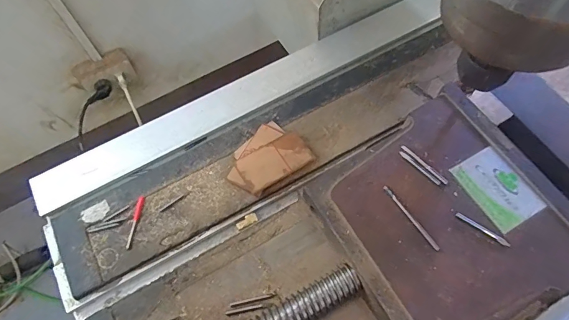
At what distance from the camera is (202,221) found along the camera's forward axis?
363 mm

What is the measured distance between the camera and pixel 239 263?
11.00 inches

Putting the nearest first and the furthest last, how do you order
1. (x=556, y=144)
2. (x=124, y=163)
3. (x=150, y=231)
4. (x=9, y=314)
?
(x=556, y=144), (x=150, y=231), (x=124, y=163), (x=9, y=314)

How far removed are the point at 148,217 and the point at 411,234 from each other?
236mm

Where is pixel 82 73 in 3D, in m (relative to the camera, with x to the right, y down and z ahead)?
(-0.477, -0.203, 0.938)

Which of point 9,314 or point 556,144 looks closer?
point 556,144

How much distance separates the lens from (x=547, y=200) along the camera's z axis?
24.7 centimetres

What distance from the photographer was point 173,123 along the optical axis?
0.417 m

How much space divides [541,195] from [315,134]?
0.666ft

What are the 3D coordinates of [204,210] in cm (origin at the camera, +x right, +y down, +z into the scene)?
(-7.4, 4.6, 36.8)

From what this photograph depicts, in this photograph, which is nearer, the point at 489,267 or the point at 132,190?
the point at 489,267

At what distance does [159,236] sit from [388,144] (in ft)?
0.710

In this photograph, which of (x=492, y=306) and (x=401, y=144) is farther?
(x=401, y=144)

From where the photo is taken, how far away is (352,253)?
9.54 inches

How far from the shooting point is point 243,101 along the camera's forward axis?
1.402 ft

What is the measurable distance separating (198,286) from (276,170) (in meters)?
0.136

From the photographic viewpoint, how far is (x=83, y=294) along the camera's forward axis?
340 mm

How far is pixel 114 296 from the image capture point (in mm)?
355

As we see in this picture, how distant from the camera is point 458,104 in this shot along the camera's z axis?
0.918 feet

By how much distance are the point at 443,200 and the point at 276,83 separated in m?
0.242

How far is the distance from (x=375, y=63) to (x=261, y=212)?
0.204 m

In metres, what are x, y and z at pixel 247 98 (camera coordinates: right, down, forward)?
(-0.040, -0.066, 0.430)

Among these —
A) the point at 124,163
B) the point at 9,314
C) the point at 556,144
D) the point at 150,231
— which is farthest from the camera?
the point at 9,314
